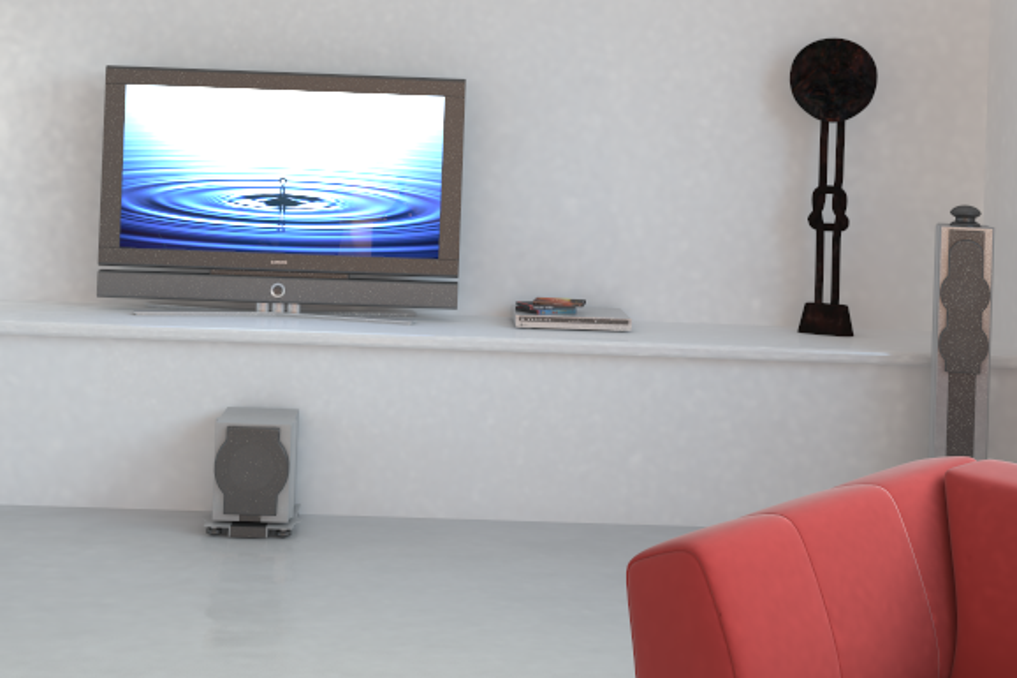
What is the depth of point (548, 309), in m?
5.899
